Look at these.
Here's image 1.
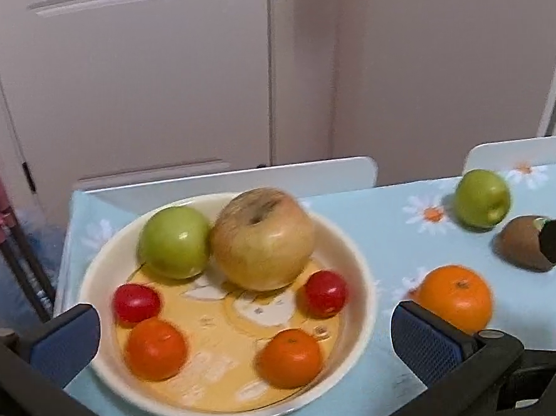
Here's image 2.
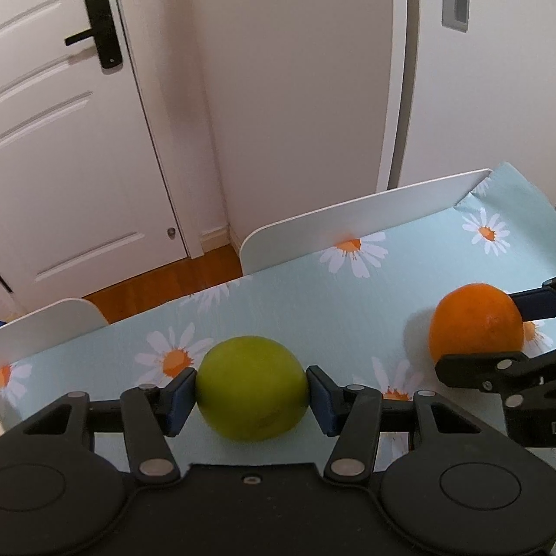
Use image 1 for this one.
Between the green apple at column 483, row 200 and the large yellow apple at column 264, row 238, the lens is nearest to the large yellow apple.
